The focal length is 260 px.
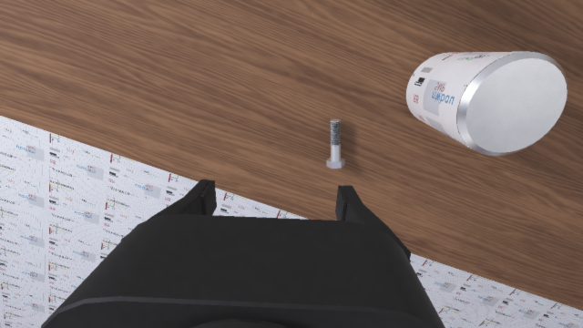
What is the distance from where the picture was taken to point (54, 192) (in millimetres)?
1264

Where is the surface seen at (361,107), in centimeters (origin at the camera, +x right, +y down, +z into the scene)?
(7.9, -6.3, 29.7)

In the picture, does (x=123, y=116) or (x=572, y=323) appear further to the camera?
(x=572, y=323)

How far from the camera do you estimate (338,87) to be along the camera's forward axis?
28.9cm

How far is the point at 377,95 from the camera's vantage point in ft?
0.954

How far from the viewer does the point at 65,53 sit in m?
0.285

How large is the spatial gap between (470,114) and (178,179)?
3.990ft

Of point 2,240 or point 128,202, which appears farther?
point 2,240

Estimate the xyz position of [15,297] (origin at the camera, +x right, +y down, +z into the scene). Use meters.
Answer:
(-1.633, 0.791, 1.555)

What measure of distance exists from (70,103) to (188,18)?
17.5 centimetres

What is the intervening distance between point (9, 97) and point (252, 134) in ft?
0.938

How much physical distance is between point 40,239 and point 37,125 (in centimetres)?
152.9

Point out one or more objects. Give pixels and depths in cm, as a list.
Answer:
- can [489, 97]: 18.3 cm
- bolt [335, 146]: 30.0 cm

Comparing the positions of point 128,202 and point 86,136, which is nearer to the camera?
point 86,136

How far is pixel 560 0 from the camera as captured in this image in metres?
0.251

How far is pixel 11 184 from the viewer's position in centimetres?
125.4

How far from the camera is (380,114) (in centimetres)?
29.9

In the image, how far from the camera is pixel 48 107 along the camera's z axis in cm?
30.9
